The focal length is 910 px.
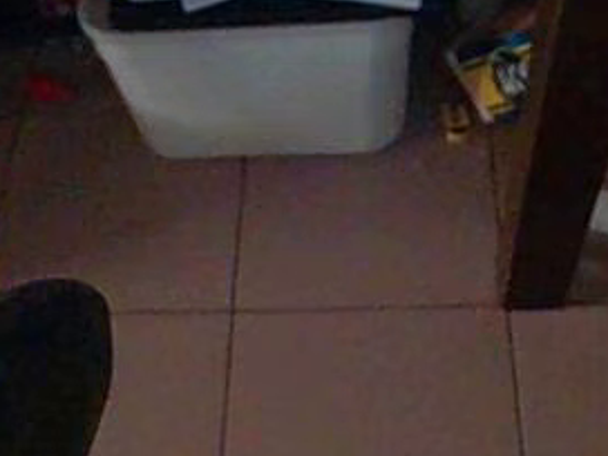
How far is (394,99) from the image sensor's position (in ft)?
2.954

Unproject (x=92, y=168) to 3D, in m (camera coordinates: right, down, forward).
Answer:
(-0.224, -0.062, 0.981)

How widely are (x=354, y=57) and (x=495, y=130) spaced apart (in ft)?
0.670

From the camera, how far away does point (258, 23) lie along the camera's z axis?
803 mm

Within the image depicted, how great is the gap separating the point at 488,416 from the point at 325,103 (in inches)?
13.24

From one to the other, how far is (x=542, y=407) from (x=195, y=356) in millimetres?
327

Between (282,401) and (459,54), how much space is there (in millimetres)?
400

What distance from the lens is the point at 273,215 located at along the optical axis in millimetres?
931

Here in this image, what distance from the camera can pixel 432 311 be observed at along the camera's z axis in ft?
2.830

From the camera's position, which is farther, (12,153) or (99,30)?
(12,153)

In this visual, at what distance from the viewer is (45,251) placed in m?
0.935

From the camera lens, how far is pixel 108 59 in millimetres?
848

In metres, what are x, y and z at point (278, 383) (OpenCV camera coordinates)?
(-0.023, 0.146, 0.844)

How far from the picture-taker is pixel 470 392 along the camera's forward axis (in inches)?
32.36

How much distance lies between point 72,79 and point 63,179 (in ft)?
0.440

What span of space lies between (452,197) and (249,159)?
21.8cm

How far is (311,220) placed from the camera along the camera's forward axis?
924mm

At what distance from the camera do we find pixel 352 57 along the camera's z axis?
0.833 meters

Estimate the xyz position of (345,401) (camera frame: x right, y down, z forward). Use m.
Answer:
(0.039, 0.161, 0.830)
